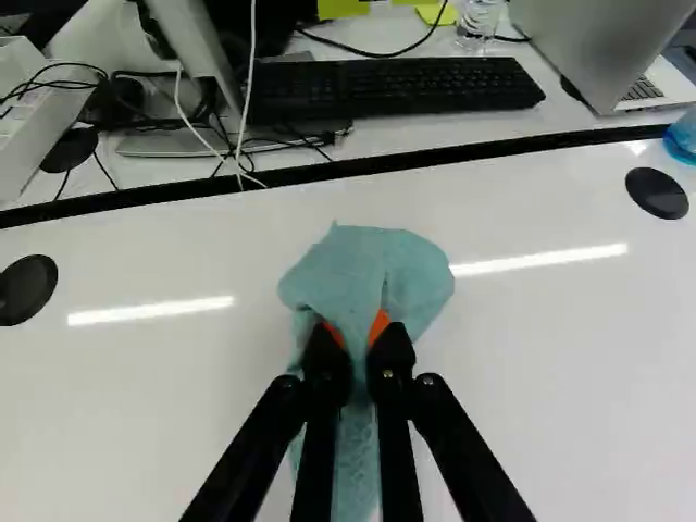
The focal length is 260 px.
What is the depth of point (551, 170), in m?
0.36
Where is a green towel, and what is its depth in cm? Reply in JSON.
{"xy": [361, 271], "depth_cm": 14.2}
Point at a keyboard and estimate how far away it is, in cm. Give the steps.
Pixel: (296, 91)
Endpoints: (252, 93), (537, 85)
Size in the image = sqrt((537 - 252)^2 + (93 - 85)^2) = 285 px
Physical size ≈ 42.8 cm
Distance = focal length * physical size / size in the image = 260 * 42.8 / 285 = 39.0 cm
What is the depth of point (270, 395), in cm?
11.7
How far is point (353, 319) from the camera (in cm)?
12.9
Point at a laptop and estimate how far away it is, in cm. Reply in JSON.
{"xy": [605, 44], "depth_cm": 35.0}
